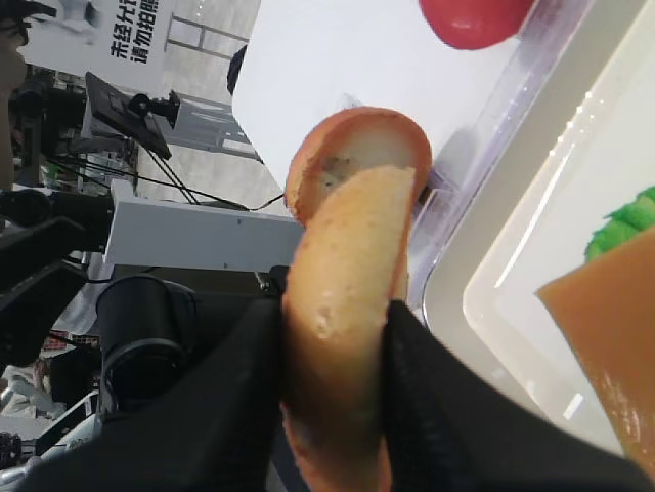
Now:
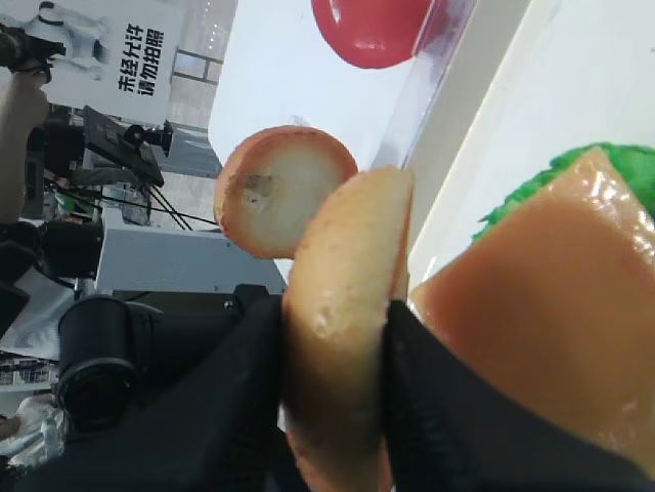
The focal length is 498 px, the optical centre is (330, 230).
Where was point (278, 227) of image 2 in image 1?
hidden
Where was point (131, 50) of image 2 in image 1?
[125, 15]
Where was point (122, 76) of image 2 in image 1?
[115, 41]
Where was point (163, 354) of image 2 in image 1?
[206, 335]
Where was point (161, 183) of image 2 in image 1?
[168, 156]
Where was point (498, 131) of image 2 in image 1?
[607, 122]
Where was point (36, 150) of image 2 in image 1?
[34, 116]
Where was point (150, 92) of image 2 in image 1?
[144, 60]
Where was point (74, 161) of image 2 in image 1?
[72, 129]
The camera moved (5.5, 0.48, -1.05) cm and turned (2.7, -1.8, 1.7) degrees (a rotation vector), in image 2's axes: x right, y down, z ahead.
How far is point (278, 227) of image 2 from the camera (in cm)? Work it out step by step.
Same point in image 1: hidden, so can't triangulate
Depth by eye ≈ 32.2 cm
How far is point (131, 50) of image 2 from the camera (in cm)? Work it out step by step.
Same point in image 1: (125, 15)
Lens distortion: small
With the camera's turn undone = (125, 15) rotated by (-2.7, 1.8, -1.7) degrees = (141, 50)
Shift in x = 141 - 131 = 10 px
Pixels from centre = 141 - 330 = -189 px
Depth = (focal length × move right - pixels from centre × move ahead) / shift = (498 × 5.5 - (-189) × (-1.05)) / 10 = (2739 - 198.45) / 10 = 2540.55 / 10 = 254.1 cm
